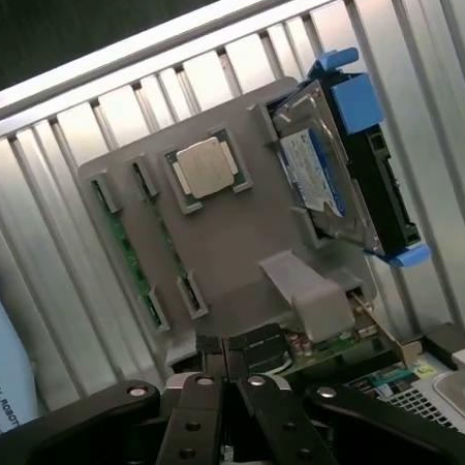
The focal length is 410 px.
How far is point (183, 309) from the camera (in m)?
0.369
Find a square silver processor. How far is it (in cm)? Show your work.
Pixel: (204, 167)
Edge pixels: (178, 179), (232, 156)
Size in pixels = √((232 − 178)² + (179 − 156)²) = 59 px
True size ≈ 4.9 cm
Depth = focal length × true size / size in pixels = 410 × 4.9 / 59 = 34.1 cm
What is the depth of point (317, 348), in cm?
30.7
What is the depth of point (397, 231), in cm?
21.7
